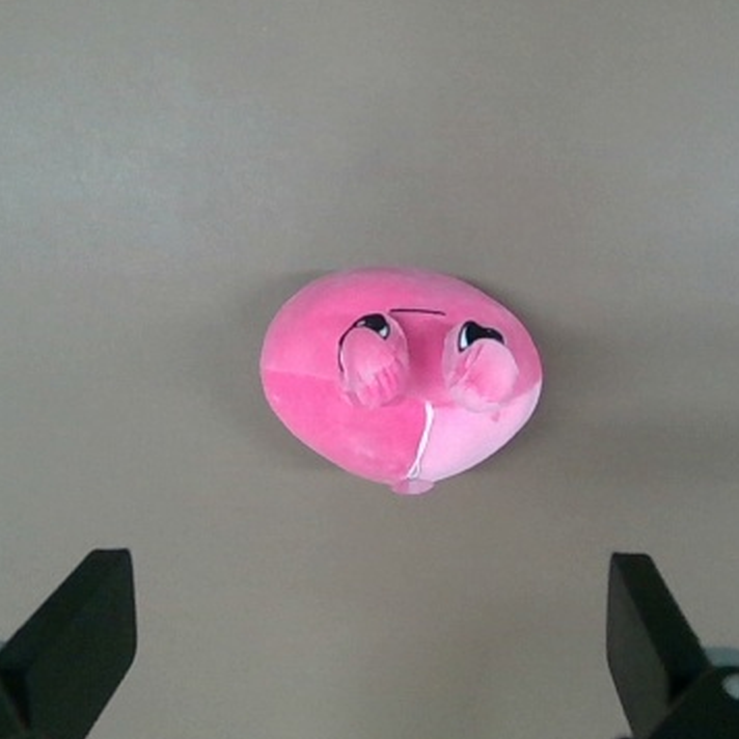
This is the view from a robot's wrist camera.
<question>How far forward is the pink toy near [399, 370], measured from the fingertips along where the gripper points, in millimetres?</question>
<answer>291 mm</answer>
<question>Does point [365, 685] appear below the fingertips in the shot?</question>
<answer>yes</answer>
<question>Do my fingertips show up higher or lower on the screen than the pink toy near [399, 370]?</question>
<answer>lower</answer>
